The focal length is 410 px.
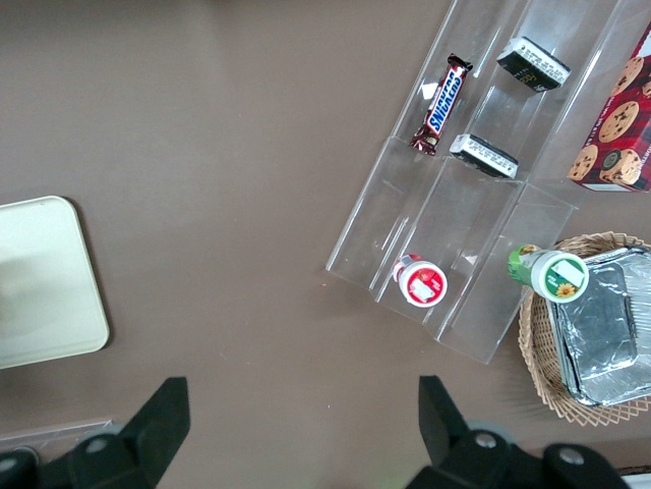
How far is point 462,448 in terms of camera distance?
0.098 m

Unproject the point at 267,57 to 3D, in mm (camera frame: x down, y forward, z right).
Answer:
(-263, 580, -93)

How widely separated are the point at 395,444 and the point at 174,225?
50.9 centimetres

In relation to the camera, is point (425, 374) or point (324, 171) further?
point (425, 374)

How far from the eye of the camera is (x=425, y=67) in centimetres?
59.0

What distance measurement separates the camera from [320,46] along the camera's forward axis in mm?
584

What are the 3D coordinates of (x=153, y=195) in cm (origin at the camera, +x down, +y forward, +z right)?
(-6.9, 60.4, -26.6)

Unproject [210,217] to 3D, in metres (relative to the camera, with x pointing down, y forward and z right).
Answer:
(-0.036, 0.612, -0.185)

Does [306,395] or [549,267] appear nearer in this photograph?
[549,267]

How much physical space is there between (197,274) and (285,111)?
280mm

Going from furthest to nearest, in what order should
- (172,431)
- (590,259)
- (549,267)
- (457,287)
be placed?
(590,259) → (457,287) → (549,267) → (172,431)

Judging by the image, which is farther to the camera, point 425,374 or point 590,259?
point 425,374

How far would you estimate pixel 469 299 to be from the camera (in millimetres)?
507

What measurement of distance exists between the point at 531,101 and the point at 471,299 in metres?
0.301

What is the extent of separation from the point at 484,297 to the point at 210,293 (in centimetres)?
40.0

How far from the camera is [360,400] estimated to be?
66.7 cm

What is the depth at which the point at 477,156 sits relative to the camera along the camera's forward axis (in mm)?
471

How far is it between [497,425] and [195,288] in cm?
55.1

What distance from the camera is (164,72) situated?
0.578 meters

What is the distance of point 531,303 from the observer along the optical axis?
23.76 inches

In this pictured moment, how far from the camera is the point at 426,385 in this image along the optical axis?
5.08 inches

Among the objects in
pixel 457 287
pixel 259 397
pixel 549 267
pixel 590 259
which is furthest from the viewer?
pixel 259 397

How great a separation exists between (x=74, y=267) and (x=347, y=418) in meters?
0.485
